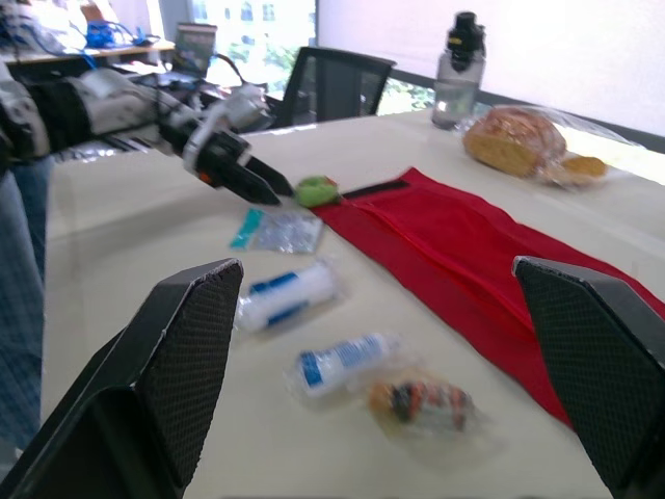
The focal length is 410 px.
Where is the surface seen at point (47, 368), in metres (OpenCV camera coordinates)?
(-0.205, 0.086, 0.287)

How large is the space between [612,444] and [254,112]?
0.443m

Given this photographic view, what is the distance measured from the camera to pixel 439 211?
0.478 m

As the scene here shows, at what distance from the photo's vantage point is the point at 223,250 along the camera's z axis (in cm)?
41.7

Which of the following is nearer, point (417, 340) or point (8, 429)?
point (417, 340)

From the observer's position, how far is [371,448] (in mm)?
242

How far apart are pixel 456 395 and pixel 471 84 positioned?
0.638 m

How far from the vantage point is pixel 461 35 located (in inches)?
27.82

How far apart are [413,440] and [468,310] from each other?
0.131 meters

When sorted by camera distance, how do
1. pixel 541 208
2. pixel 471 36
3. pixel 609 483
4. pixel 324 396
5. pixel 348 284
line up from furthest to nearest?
pixel 471 36
pixel 541 208
pixel 348 284
pixel 324 396
pixel 609 483

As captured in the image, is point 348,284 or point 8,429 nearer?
point 348,284

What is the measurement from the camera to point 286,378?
0.284m

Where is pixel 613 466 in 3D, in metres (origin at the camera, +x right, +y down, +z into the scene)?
(0.047, 0.037, 0.067)

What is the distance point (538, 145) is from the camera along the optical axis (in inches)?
22.24

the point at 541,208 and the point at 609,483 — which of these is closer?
the point at 609,483

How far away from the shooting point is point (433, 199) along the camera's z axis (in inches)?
19.88

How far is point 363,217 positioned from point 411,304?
0.144 m

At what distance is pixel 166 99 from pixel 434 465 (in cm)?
43.9

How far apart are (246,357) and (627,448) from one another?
0.265 meters

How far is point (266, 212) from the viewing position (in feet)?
1.575

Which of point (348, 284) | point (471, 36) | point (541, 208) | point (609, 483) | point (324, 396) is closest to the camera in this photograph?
point (609, 483)

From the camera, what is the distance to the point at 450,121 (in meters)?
0.757

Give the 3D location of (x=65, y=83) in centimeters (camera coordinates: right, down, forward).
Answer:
(-26.2, -16.1, 39.2)
